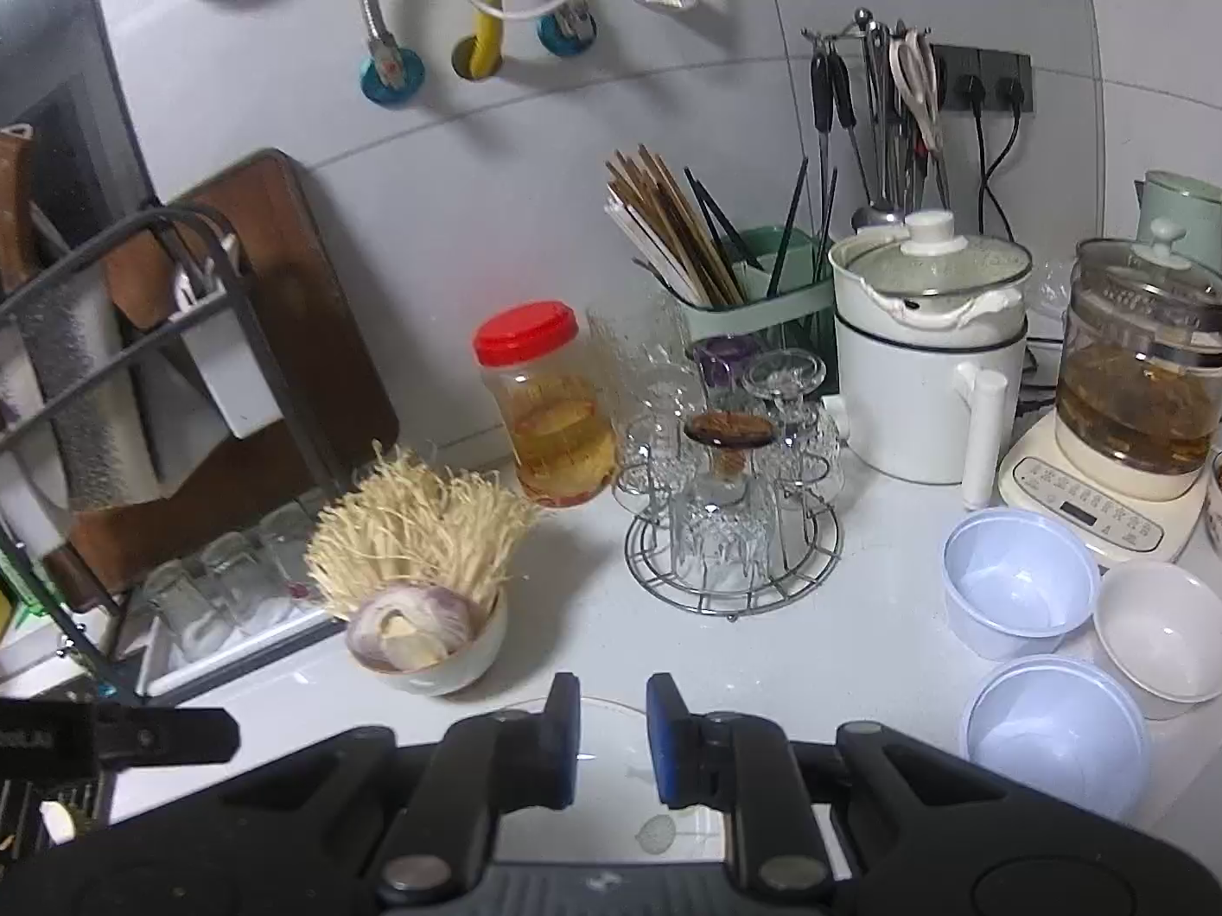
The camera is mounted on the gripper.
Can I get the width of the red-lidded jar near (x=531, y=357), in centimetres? 8.7 centimetres
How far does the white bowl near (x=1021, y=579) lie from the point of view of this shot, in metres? 0.402 metres
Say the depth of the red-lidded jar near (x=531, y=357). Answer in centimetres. 51.7 centimetres
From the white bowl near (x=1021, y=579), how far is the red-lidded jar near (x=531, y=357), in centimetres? 42.7 centimetres
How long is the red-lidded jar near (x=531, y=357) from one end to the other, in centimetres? 18.8 centimetres
